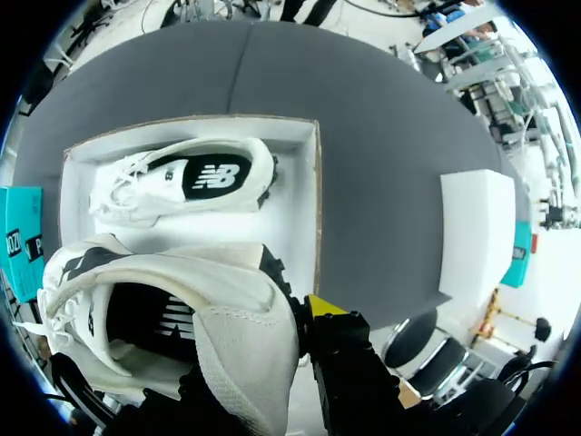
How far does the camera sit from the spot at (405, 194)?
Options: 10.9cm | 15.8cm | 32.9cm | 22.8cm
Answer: 32.9cm
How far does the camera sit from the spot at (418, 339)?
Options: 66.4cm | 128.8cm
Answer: 66.4cm
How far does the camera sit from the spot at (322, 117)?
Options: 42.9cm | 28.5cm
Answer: 28.5cm
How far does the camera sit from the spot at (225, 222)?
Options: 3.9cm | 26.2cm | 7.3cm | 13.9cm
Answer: 26.2cm
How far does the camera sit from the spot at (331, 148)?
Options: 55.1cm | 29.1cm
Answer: 29.1cm
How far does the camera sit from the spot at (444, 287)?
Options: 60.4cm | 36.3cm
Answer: 36.3cm
